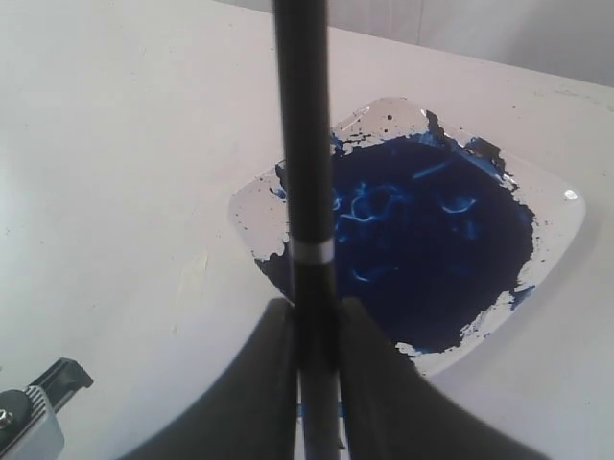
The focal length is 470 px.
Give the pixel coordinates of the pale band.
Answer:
(312, 251)

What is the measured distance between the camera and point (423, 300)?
37.0 cm

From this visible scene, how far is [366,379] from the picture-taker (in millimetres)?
80

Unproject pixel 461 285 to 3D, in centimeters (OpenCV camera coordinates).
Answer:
(12.3, 6.0, 37.4)

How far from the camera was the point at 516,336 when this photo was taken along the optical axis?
1.153 feet

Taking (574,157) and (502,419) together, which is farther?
(574,157)

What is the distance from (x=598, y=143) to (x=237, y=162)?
1.210 feet

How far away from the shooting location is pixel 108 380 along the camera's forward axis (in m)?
0.355

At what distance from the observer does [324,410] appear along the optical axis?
0.365 ft

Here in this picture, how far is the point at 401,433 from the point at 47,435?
0.646 ft

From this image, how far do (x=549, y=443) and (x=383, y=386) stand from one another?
0.291 m

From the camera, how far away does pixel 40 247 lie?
17.69 inches

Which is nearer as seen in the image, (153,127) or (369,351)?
(369,351)

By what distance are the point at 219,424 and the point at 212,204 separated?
40.8 cm

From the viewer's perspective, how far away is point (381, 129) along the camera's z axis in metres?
0.506

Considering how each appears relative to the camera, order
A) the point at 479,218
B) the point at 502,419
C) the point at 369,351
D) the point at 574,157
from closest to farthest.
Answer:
the point at 369,351, the point at 502,419, the point at 479,218, the point at 574,157

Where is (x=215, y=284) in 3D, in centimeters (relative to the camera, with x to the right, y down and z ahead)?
(-7.7, 6.5, 40.5)

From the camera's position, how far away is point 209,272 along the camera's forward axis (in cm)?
41.4
